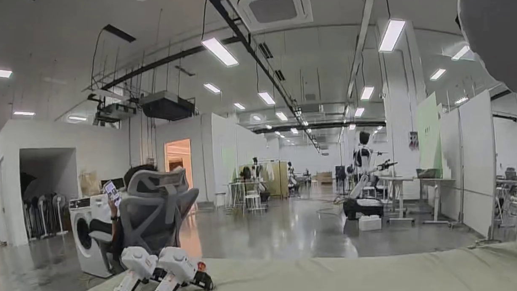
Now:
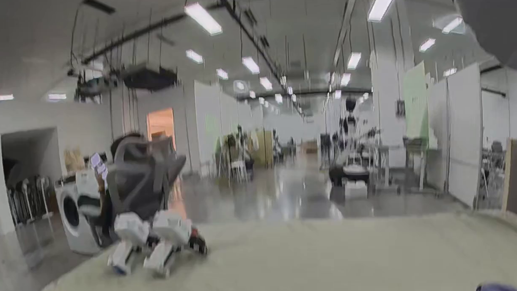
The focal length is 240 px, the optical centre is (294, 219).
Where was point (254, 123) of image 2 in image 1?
[270, 154]
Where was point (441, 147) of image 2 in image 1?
[455, 177]
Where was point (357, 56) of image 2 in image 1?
[370, 88]
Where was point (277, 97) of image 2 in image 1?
[293, 129]
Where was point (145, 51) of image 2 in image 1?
[164, 81]
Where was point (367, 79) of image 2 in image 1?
[380, 111]
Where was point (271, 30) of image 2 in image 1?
[286, 63]
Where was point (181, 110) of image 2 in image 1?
[198, 140]
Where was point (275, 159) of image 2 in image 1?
[290, 191]
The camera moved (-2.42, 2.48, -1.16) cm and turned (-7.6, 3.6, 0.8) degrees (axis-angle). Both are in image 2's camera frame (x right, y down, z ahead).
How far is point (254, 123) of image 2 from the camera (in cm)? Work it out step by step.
In image 1: (270, 154)
Lens distortion: too large to triangulate
Estimated depth ~ 697.2 cm
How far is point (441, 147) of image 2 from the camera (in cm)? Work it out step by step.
In image 1: (455, 177)
Lens distortion: too large to triangulate
Estimated depth ~ 317.8 cm
